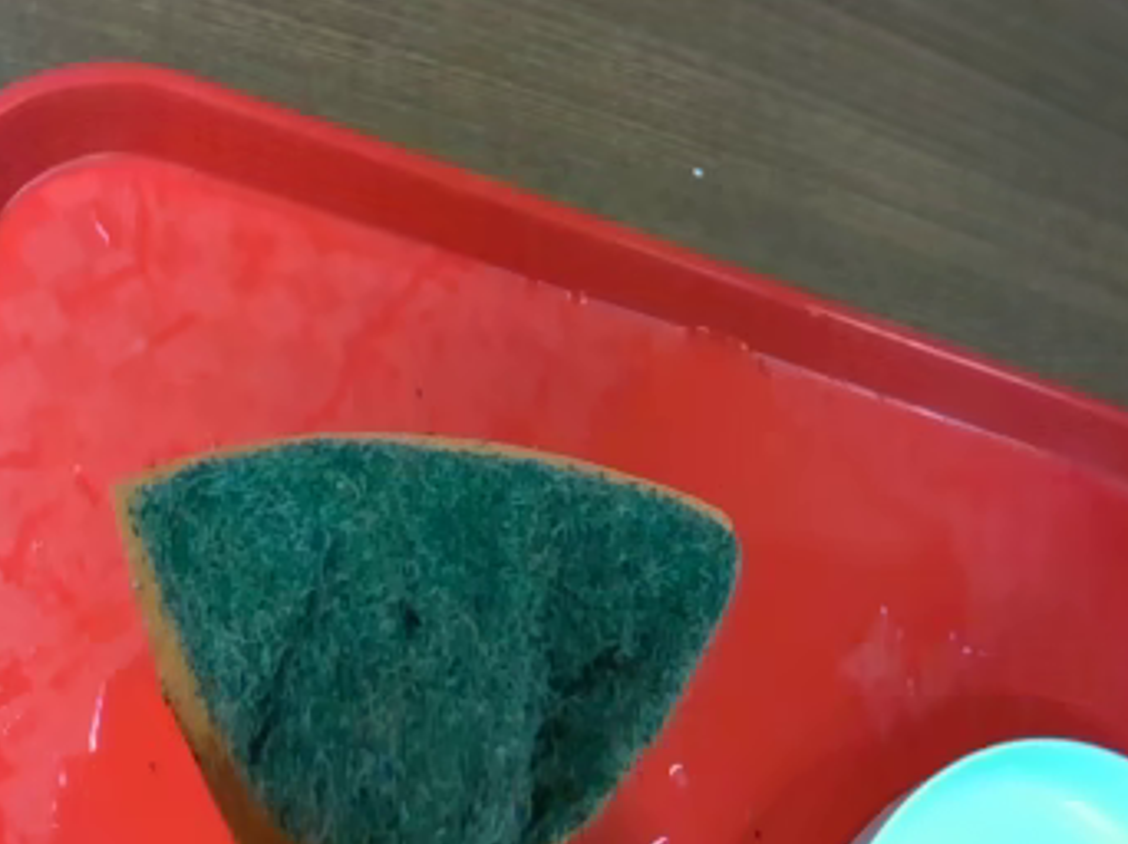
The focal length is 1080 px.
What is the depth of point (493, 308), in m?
0.276
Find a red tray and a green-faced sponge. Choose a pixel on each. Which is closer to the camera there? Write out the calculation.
Red tray: pixel (202, 275), depth: about 25.0 cm
Green-faced sponge: pixel (430, 604), depth: about 9.4 cm
Comparison: 9.4 < 25.0
Answer: green-faced sponge
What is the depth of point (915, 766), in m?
0.294
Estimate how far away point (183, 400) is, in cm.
24.2
